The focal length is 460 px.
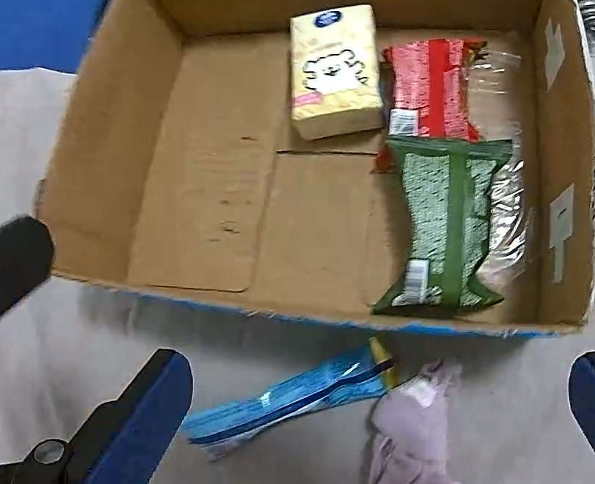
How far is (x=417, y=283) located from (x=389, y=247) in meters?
0.062

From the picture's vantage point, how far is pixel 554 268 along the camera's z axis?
0.762 ft

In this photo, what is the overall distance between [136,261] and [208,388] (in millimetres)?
120

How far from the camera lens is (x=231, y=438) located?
307 mm

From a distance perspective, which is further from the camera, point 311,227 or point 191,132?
point 191,132

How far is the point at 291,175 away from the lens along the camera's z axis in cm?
34.1

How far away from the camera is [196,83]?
1.274ft

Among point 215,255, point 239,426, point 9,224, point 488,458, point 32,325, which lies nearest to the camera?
point 9,224

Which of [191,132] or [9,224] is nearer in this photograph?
[9,224]

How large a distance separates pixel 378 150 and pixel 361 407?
0.182 metres

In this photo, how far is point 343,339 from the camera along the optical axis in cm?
30.5

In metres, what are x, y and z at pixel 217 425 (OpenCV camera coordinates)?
(-0.061, 0.132, 0.310)

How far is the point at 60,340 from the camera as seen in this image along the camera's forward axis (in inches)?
14.88

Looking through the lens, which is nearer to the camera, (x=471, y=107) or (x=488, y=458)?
(x=488, y=458)

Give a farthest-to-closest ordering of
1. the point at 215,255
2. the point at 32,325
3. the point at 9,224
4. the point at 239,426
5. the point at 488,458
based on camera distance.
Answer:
1. the point at 32,325
2. the point at 215,255
3. the point at 239,426
4. the point at 488,458
5. the point at 9,224

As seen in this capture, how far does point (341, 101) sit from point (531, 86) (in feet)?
0.479

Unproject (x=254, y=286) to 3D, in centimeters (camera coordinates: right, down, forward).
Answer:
(-3.1, 3.2, 33.0)

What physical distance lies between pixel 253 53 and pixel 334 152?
12.6 centimetres

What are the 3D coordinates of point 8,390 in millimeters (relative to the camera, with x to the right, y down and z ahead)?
(-306, 153, 387)

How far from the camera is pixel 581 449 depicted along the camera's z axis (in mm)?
240

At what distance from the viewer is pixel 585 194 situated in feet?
0.618

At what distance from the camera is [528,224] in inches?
10.97

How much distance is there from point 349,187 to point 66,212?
0.680 feet
